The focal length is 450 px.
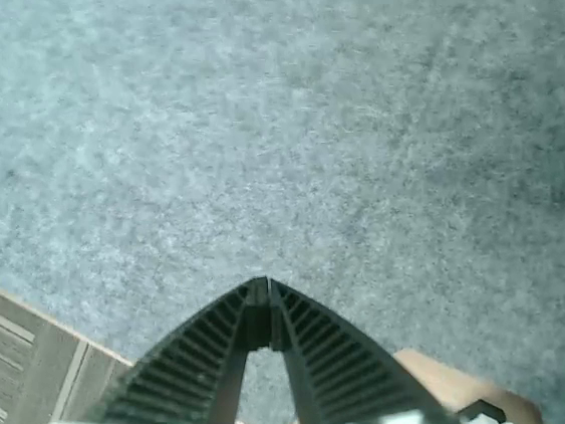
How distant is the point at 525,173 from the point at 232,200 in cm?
15.7

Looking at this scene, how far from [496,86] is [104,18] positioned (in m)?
0.224

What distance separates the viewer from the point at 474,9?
22.5 centimetres

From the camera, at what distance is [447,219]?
9.33 inches

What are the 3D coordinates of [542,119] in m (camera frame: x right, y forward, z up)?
(0.129, 0.223, 0.046)

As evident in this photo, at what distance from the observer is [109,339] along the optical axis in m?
0.294

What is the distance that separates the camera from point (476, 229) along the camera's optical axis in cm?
23.4

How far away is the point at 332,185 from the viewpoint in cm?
25.0

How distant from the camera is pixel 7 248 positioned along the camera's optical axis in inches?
11.96

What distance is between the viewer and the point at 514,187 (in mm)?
228

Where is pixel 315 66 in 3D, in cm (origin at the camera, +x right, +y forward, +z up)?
(1.8, 24.6, 7.9)

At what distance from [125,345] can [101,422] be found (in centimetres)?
22.7

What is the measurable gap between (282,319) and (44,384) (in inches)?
47.42

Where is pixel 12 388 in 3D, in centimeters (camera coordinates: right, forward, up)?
(-65.9, 112.3, -43.0)

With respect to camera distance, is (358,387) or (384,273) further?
(384,273)

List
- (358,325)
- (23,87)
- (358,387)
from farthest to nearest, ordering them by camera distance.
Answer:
(23,87), (358,325), (358,387)

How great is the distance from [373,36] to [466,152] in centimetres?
7.7

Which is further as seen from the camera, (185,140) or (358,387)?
(185,140)

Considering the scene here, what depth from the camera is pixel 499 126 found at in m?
0.227

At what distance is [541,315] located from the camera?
0.230 metres

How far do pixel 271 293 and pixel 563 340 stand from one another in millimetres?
183

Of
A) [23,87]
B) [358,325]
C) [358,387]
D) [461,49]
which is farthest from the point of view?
[23,87]

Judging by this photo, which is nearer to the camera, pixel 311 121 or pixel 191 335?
pixel 191 335
